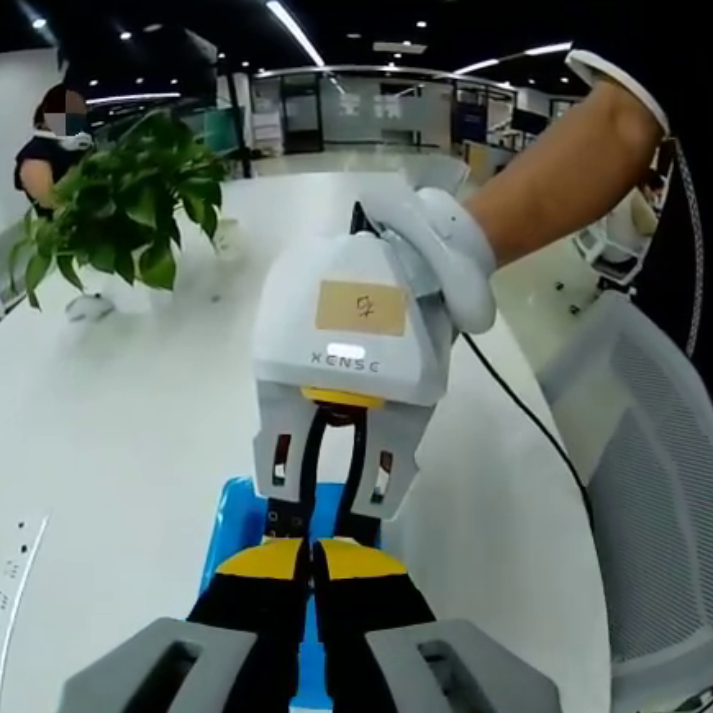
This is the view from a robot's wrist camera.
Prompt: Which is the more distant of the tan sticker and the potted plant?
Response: the potted plant

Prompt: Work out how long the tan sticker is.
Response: 25 millimetres

